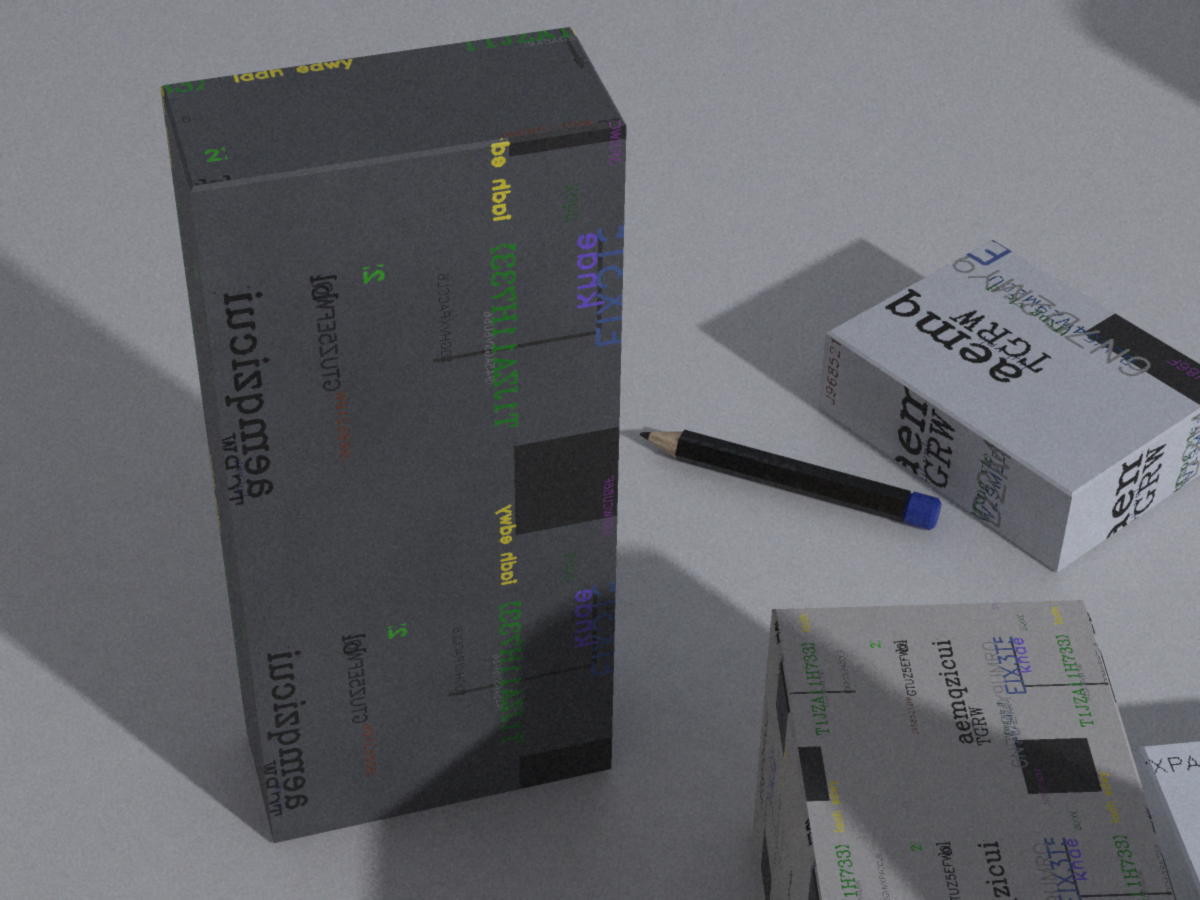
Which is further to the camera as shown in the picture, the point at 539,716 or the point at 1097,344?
the point at 1097,344

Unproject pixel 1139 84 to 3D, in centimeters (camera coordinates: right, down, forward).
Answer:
(18.7, -12.7, 78.6)

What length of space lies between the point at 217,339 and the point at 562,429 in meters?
0.078

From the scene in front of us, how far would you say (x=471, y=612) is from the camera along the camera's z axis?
499 mm

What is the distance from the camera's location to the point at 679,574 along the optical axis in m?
0.600

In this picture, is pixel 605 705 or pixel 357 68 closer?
pixel 357 68

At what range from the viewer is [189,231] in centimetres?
43.0

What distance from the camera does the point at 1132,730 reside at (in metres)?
0.560

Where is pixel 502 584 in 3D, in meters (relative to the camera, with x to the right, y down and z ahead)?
(-0.021, 0.029, 0.496)

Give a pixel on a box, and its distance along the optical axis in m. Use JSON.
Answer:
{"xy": [411, 414], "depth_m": 0.458}

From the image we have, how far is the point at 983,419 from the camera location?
23.82 inches

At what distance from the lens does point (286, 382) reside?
0.443 m

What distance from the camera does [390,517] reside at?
0.474 meters

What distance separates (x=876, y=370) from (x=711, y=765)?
132 millimetres

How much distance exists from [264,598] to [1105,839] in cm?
17.9

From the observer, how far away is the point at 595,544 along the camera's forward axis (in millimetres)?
497

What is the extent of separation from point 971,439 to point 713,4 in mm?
277
